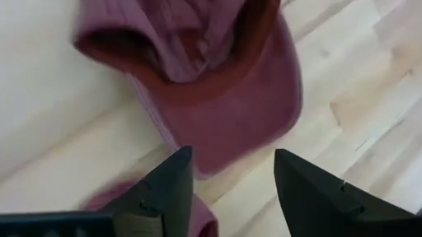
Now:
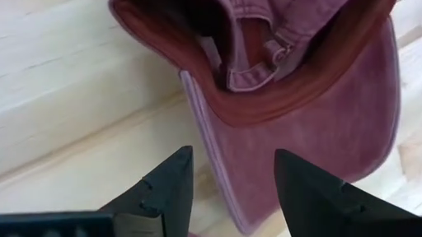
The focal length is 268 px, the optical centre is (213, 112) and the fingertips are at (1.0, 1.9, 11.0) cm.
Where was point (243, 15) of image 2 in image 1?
[176, 27]
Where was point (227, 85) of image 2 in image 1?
[167, 79]
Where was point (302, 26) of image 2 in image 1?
[216, 29]
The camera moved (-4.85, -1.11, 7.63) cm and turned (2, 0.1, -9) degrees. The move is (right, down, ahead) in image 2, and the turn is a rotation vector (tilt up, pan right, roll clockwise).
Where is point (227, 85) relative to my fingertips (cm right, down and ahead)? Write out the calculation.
In image 1: (167, 79)
Lens distortion: small
Without the rotation = (167, 79) rotated by (-2, -0.1, 9) degrees = (172, 82)
Disparity in x = 172 - 227 = -55 px
Pixels from centre = 172 - 213 = -41 px
Depth = (focal length * move right - pixels from centre * move ahead) / disparity = (268 * (-4.85) - (-41) * 7.63) / (-55) = (-1299.8 - (-312.83)) / (-55) = -986.97 / (-55) = 17.9 cm
Right of the camera = (x - centre x) * depth / focal length = (227 - 213) * 17.9 / 268 = 0.9 cm
Down from the camera = (y - centre y) * depth / focal length = (85 - 112) * 17.9 / 268 = -1.8 cm
From the fingertips = (right, down, depth) - fingertips = (0.9, -1.8, 17.9) - (1.0, 1.9, 11.0) = (-0.1, -3.7, 6.9) cm
Between the fingers? no
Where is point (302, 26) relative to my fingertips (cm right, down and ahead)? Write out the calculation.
In image 1: (216, 29)
Lens distortion: small
Without the rotation = (216, 29) rotated by (-2, -0.1, 9) degrees = (228, 41)
Disparity in x = 228 - 302 = -74 px
Pixels from centre = 228 - 213 = 15 px
Depth = (focal length * move right - pixels from centre * move ahead) / disparity = (268 * (-4.85) - 15 * 7.63) / (-74) = (-1299.8 - 114.45) / (-74) = -1414.25 / (-74) = 19.1 cm
Right of the camera = (x - centre x) * depth / focal length = (302 - 213) * 19.1 / 268 = 6.3 cm
Down from the camera = (y - centre y) * depth / focal length = (26 - 112) * 19.1 / 268 = -6.1 cm
From the fingertips = (right, down, depth) - fingertips = (6.3, -6.1, 19.1) - (1.0, 1.9, 11.0) = (5.3, -8.0, 8.1) cm
Between the fingers? no
